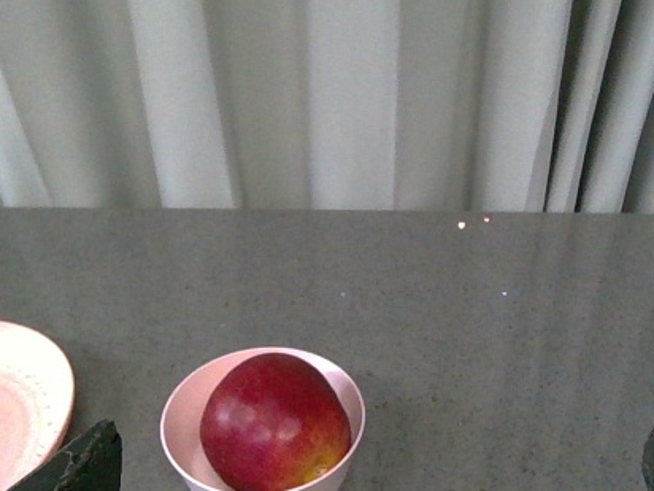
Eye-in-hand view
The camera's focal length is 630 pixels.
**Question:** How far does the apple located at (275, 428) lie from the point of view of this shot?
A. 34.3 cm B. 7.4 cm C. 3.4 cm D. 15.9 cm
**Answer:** A

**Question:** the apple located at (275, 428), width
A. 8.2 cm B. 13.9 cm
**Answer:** A

